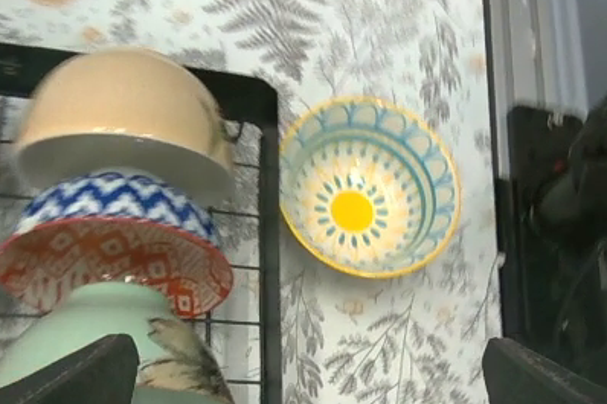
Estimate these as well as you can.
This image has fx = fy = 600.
Give your best guess for how wide the bowl seen at 368,189 is. Answer: 116 mm
Can you tell how far the bowl seen at 368,189 is from the camera? Answer: 424 mm
